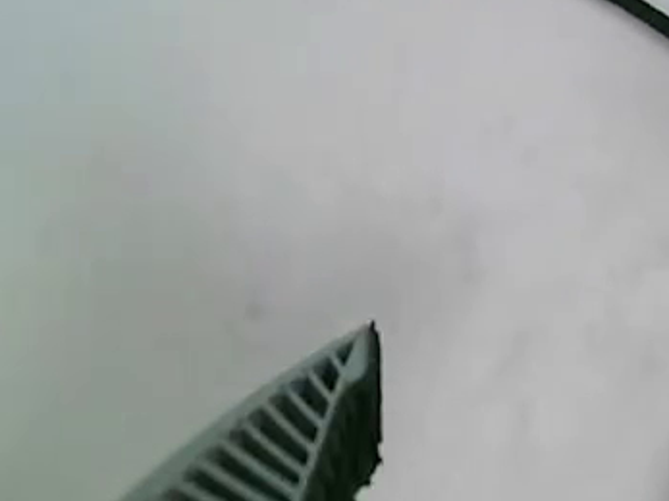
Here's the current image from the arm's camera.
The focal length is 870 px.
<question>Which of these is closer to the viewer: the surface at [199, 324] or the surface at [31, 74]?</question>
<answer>surface at [199, 324]</answer>
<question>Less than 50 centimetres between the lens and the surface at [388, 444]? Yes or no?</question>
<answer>Yes</answer>
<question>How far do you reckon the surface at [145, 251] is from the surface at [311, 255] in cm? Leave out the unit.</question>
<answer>5.6</answer>
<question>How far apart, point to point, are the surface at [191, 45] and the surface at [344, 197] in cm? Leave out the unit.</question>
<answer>8.3</answer>
